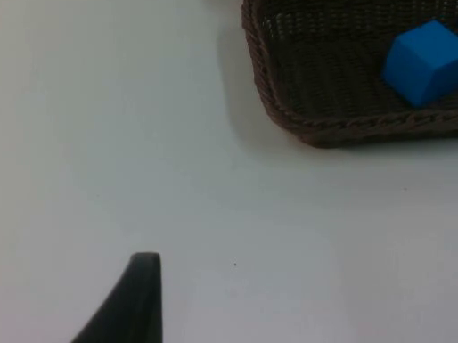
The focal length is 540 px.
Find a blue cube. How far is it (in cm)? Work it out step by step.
Pixel: (421, 66)
Opposite edges: (409, 31), (438, 97)
Span in the image = sqrt((438 - 409)^2 + (97 - 31)^2) = 72 px
True span ≈ 6.8 cm
Depth = focal length * true span / span in the image = 540 * 6.8 / 72 = 51.0 cm
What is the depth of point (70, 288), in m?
0.419
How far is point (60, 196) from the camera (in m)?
0.473
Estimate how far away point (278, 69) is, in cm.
54.8
